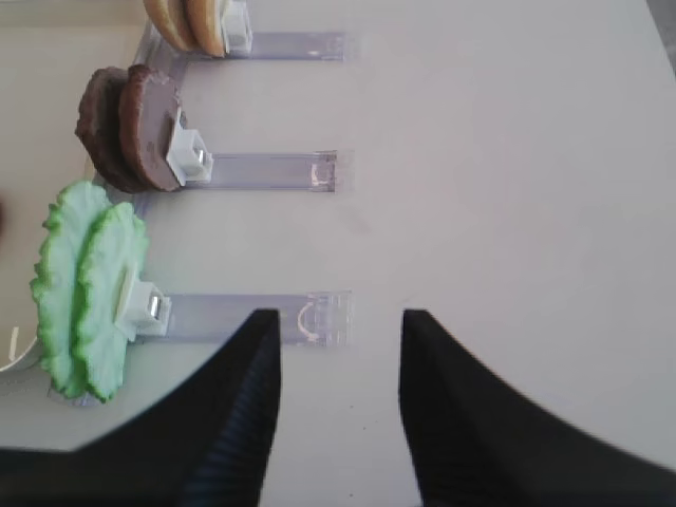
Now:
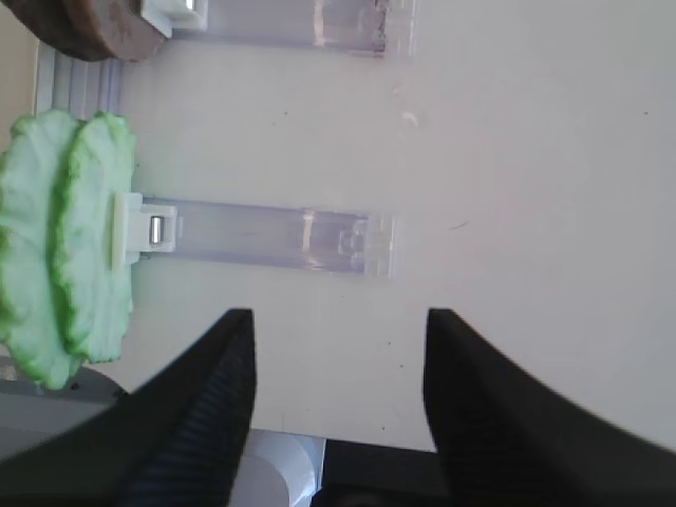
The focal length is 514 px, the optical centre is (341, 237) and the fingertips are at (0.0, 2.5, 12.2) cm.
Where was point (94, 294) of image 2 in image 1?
[97, 331]
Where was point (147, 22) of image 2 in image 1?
[169, 166]
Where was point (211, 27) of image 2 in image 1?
[214, 181]
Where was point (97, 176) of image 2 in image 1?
[120, 237]
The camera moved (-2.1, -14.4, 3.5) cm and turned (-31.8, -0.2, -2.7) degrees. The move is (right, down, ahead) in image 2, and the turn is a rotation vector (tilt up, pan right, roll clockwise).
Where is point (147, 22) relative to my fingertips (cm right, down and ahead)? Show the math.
Match in image 1: (169, 166)
Lens distortion: small
With the camera's turn undone = (169, 166) rotated by (31.8, 0.2, 2.7) degrees = (134, -201)
Parallax in y = -201 − 22 = -223 px
Pixels from centre = -201 − 237 = -438 px
Depth = (focal length × move down − pixels from centre × move ahead) ÷ parallax = (514 × (-14.4) − (-438) × 3.5) ÷ (-223) = (-7401.6 − (-1533)) ÷ (-223) = -5868.6 ÷ (-223) = 26.3 cm
Right of the camera ≈ -9.8 cm
Down from the camera ≈ -10.9 cm
Offset = (right, down, depth) − fingertips = (-9.8, -10.9, 26.3) − (0.0, 2.5, 12.2) = (-9.8, -13.4, 14.1) cm
Is that point where the fingertips would close? no
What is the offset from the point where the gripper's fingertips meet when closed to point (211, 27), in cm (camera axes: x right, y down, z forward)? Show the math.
Match in image 1: (214, 181)
Lens distortion: small
With the camera's turn undone = (214, 181) rotated by (31.8, 0.2, 2.7) degrees = (194, -173)
Parallax in y = -173 − 27 = -200 px
Pixels from centre = -173 − 237 = -410 px
Depth = (focal length × move down − pixels from centre × move ahead) ÷ parallax = (514 × (-14.4) − (-410) × 3.5) ÷ (-200) = (-7401.6 − (-1435)) ÷ (-200) = -5966.6 ÷ (-200) = 29.8 cm
Right of the camera ≈ -7.4 cm
Down from the camera ≈ -12.0 cm
Offset = (right, down, depth) − fingertips = (-7.4, -12.0, 29.8) − (0.0, 2.5, 12.2) = (-7.4, -14.5, 17.6) cm
Is that point where the fingertips would close? no
